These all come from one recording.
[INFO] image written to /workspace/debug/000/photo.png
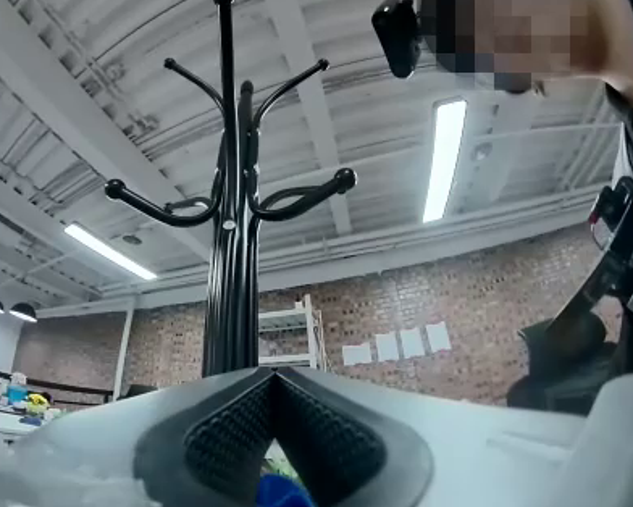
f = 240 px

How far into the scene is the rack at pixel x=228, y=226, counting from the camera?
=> 0.22 m.
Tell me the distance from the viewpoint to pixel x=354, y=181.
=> 0.23 m.
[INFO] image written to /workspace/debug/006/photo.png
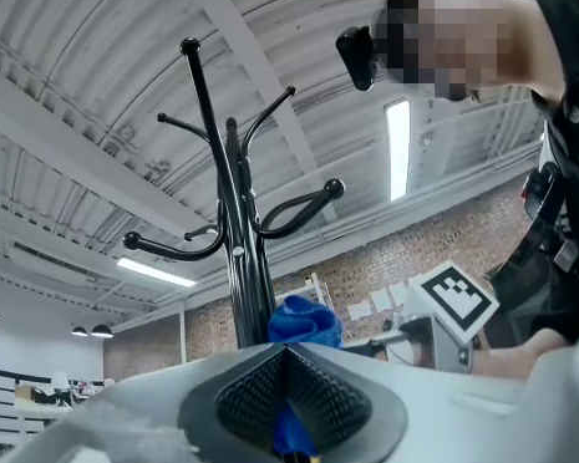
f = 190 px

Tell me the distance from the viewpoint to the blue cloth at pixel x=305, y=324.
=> 0.15 m.
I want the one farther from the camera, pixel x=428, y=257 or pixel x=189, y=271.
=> Pixel x=189, y=271.
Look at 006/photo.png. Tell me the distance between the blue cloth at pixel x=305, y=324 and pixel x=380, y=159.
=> 2.57 m.
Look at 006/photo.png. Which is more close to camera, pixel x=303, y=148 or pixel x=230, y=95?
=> Pixel x=230, y=95.
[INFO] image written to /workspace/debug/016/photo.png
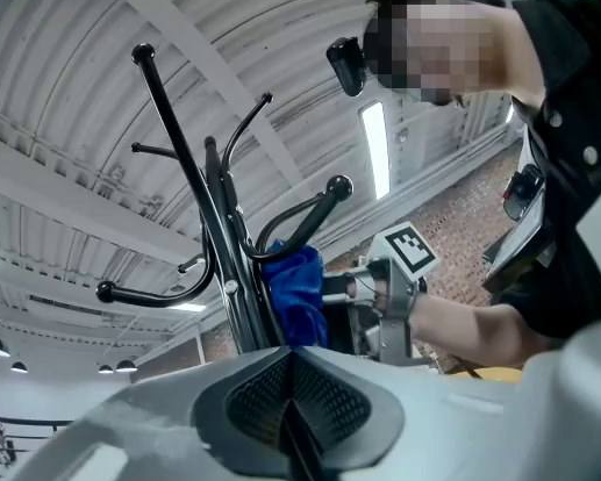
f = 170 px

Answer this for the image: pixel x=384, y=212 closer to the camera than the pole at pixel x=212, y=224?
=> No.
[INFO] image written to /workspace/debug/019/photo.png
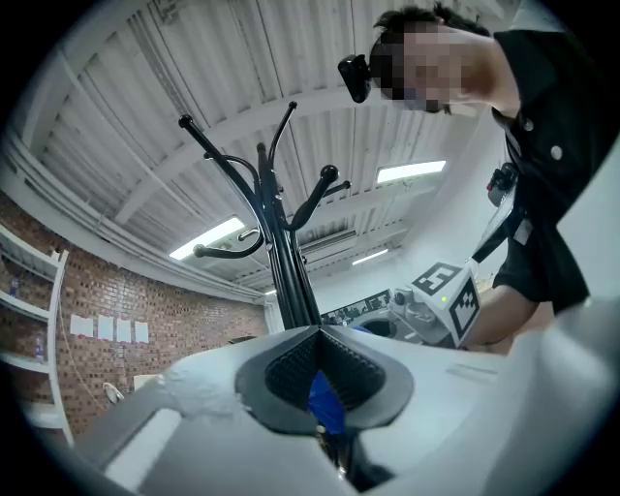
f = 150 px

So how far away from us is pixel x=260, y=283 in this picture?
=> 4.11 m.
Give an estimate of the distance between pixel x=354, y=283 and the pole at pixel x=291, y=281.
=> 5.22 m.
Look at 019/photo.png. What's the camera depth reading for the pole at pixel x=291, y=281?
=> 0.19 m.
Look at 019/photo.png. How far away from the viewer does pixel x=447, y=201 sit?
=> 2.43 m.
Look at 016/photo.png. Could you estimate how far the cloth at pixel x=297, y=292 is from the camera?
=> 0.15 m.
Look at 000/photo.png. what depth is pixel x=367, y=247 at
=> 2.81 m.
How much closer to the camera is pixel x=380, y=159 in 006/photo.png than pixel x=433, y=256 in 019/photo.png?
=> 1.20 m.
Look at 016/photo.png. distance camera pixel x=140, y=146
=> 0.25 m.
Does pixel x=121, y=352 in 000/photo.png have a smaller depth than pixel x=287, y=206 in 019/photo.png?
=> No.
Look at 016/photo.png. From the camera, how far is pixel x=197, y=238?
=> 2.13 m.
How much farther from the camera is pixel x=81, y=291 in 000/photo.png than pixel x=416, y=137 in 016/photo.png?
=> 1.36 m.
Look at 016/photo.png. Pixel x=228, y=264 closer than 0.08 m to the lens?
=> No.
